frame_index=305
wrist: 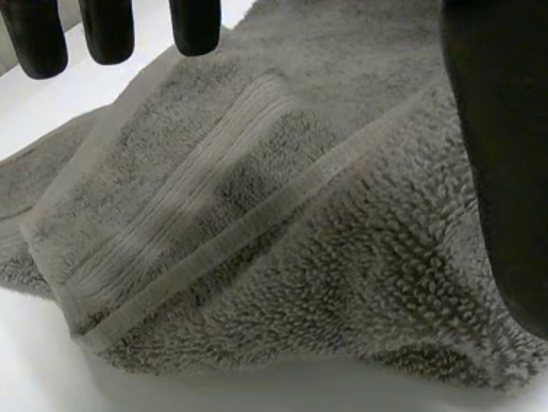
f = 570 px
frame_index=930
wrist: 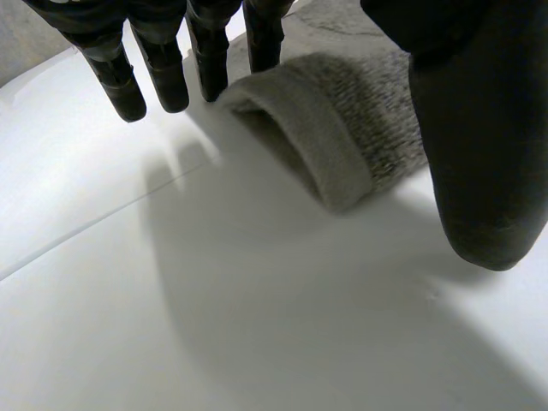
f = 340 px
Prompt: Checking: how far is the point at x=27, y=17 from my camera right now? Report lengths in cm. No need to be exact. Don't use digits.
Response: Fifty-three centimetres

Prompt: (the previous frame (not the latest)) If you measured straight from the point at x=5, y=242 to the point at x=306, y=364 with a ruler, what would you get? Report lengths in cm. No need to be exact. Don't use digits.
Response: Twenty-four centimetres

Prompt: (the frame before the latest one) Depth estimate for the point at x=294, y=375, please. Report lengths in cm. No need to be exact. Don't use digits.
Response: Twenty-nine centimetres

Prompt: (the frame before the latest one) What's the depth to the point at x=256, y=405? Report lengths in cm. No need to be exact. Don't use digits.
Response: Twenty-eight centimetres

